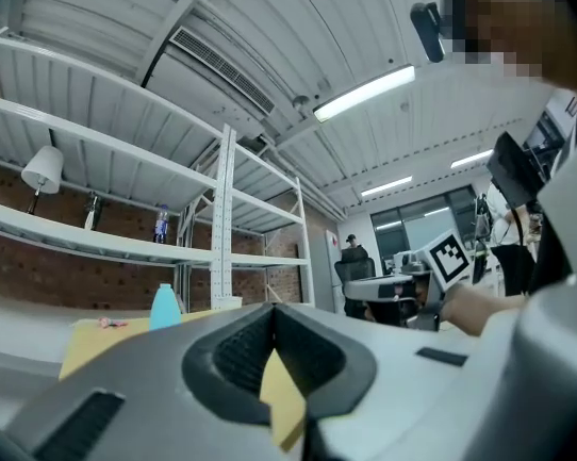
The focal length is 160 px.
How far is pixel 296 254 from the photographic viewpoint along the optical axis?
2.669 m

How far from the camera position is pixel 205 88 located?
1.090m

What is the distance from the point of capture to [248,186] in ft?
5.470

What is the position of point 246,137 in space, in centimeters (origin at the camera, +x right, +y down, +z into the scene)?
(-54.8, -123.7, 190.8)

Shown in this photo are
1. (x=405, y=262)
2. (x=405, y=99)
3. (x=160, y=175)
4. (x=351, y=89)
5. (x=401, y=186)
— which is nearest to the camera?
(x=405, y=262)

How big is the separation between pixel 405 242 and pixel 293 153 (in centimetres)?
410.4

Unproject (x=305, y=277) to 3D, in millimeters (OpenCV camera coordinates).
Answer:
(259, 728, 2453)

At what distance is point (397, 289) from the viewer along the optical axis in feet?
0.641

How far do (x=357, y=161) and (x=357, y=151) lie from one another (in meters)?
0.310

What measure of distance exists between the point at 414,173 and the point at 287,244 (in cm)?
366.7

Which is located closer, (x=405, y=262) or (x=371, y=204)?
(x=405, y=262)

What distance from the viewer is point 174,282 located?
1010 mm

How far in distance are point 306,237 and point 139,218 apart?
1.476 metres

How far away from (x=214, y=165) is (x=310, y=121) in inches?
61.69

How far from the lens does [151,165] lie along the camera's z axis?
0.625 metres

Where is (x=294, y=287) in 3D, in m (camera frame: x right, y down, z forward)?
(0.094, 0.876, 2.382)

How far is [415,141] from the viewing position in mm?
2348

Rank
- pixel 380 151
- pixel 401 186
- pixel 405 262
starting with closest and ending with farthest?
pixel 405 262 < pixel 380 151 < pixel 401 186

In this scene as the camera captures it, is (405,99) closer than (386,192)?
Yes

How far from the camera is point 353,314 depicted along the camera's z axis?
1.452m

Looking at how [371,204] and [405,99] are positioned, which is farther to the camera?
[371,204]

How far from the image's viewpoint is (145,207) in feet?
3.054

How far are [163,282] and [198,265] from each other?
0.324m
